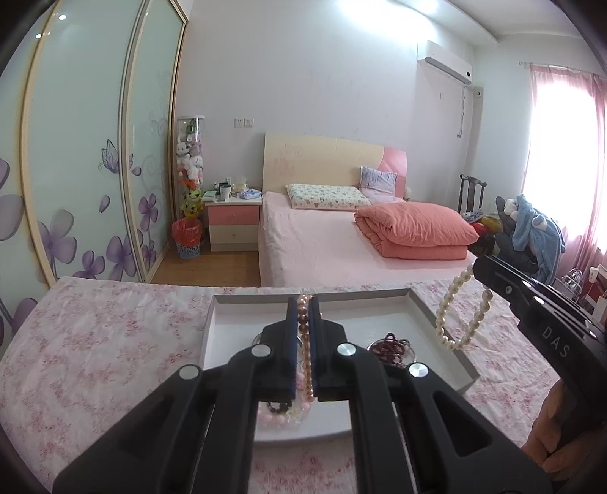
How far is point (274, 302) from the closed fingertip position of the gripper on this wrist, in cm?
21.7

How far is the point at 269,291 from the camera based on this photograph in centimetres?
34.9

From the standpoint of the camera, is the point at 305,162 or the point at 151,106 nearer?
the point at 151,106

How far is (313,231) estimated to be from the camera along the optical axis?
1.458 metres

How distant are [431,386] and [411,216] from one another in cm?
132.8

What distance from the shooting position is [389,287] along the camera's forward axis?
0.423 metres

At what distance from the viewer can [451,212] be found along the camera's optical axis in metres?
1.296

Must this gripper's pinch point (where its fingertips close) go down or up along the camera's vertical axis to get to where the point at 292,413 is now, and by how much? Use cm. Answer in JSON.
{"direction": "down", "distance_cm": 13.5}

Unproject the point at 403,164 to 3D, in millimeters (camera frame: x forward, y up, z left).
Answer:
(2242, 899, -1085)

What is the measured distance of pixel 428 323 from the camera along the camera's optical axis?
12.63 inches

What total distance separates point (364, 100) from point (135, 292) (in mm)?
2432

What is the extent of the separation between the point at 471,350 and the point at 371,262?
0.909 meters

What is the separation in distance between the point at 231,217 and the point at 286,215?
535mm

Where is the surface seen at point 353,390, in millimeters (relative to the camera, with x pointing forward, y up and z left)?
(62, -44, -16)

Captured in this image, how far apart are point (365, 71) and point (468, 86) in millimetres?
1676

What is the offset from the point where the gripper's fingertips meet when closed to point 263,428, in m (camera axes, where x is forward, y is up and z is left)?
(0.051, -0.147, 0.039)

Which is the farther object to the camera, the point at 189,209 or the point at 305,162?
the point at 305,162

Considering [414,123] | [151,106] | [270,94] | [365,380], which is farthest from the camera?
[414,123]

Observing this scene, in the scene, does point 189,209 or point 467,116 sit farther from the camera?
point 467,116

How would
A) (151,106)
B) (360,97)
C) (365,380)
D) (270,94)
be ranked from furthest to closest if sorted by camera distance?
(360,97) → (270,94) → (151,106) → (365,380)

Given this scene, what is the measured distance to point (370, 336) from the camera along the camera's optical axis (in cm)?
31.6

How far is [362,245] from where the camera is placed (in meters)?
1.343

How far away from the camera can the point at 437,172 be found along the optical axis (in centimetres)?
246.2

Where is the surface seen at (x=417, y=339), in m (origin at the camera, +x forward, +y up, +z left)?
(0.311, -0.141, -0.177)

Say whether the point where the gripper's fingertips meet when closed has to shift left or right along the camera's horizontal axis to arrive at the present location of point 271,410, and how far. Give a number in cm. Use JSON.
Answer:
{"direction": "left", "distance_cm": 3.3}

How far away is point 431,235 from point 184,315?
1255mm

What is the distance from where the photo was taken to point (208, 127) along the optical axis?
1816 mm
